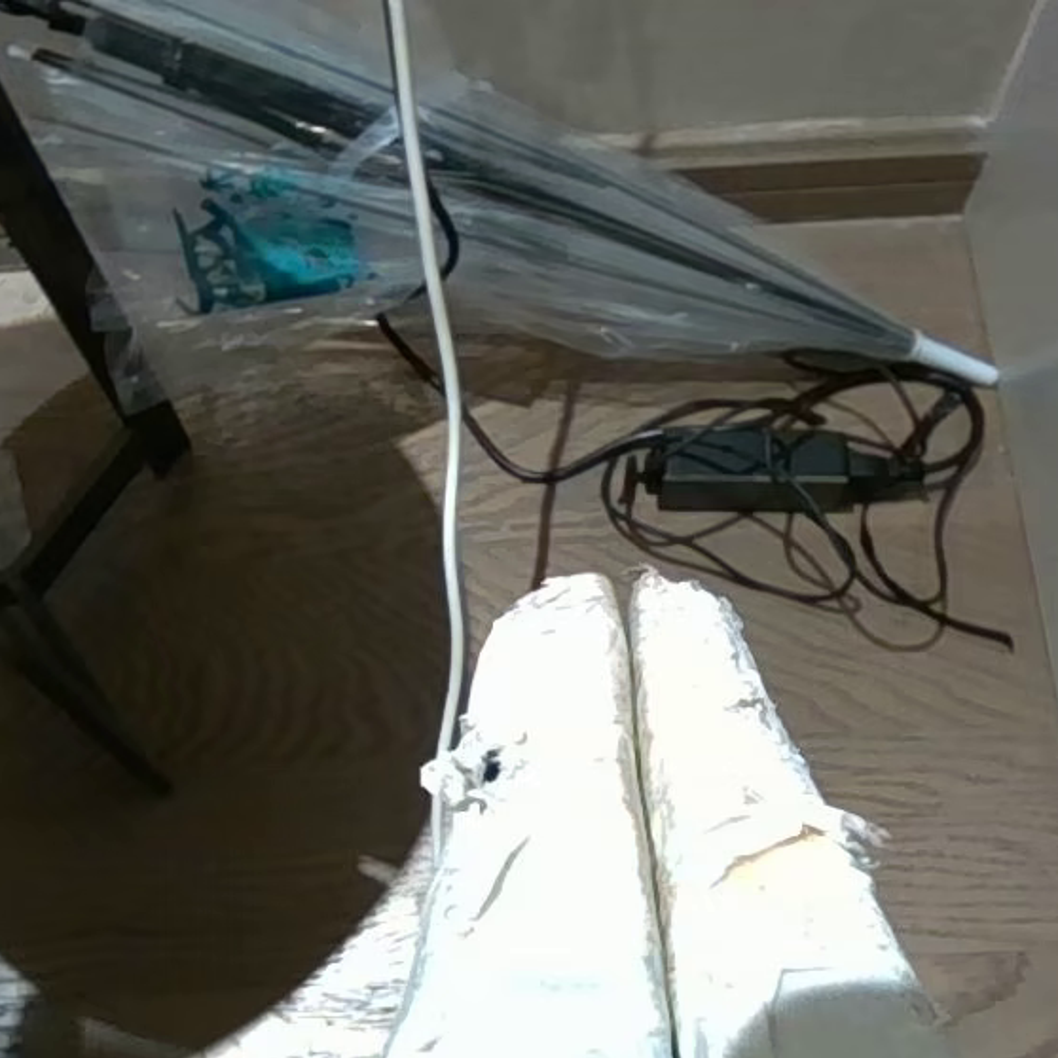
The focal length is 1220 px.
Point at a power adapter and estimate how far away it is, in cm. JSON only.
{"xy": [725, 467], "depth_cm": 77.6}
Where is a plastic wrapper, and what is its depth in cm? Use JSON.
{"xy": [218, 129], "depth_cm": 65.2}
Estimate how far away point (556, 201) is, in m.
0.686
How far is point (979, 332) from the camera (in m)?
0.785
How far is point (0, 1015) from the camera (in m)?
0.734
